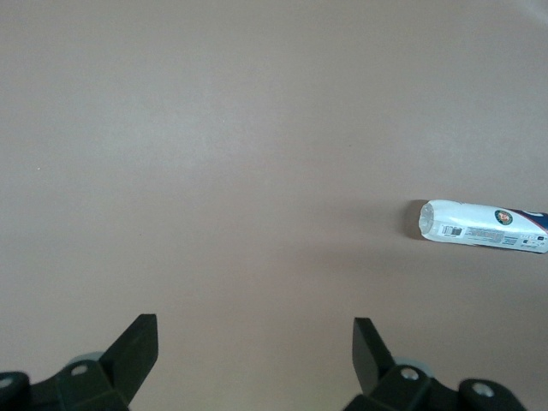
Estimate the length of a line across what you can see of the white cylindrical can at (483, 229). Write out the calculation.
Real size: about 6.9 cm
Edges: (482, 245), (486, 206)
Size in the image = sqrt((486 - 482)^2 + (245 - 206)^2) = 39 px
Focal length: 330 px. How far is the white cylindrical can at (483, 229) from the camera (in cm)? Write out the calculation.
Distance from the camera = focal length * real size / size in the image = 330 * 6.9 / 39 = 58.4 cm
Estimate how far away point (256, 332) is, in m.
0.664
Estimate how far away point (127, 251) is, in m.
0.651
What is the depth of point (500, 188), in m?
0.626
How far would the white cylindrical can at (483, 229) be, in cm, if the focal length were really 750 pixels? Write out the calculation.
Distance from the camera = focal length * real size / size in the image = 750 * 6.9 / 39 = 132.7 cm
